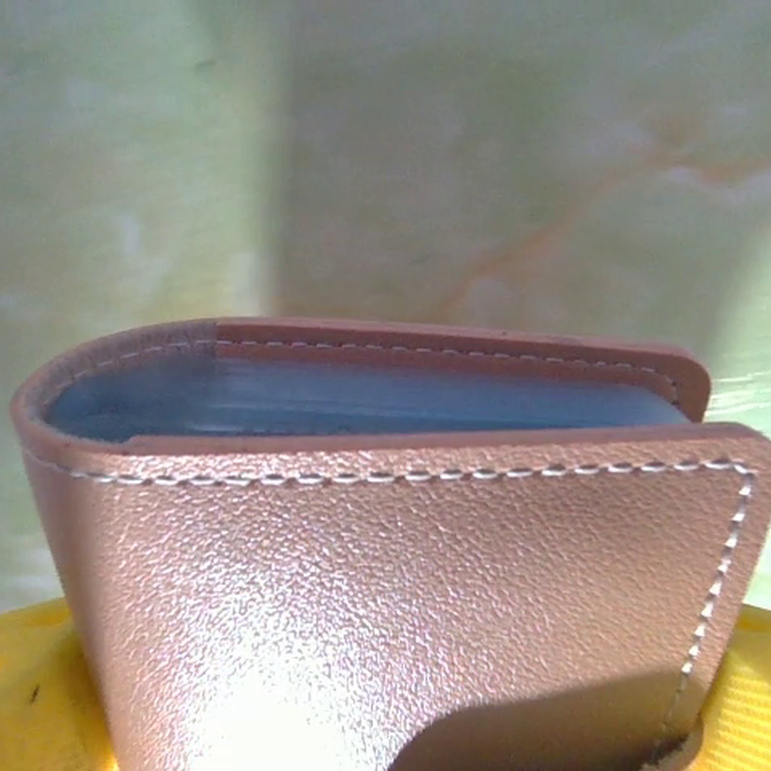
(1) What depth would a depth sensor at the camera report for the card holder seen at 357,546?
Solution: Depth: 57 millimeters.
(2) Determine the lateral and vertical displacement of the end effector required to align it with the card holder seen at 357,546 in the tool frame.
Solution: Needs 3 millimeters to the left and 32 millimeters up to point at the card holder seen at 357,546.
